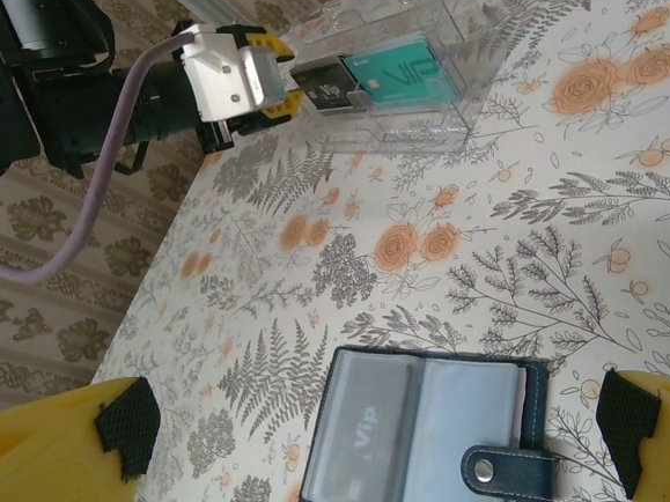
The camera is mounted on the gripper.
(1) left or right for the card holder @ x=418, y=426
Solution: Right
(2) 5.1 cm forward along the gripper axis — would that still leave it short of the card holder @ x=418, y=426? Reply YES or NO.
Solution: YES
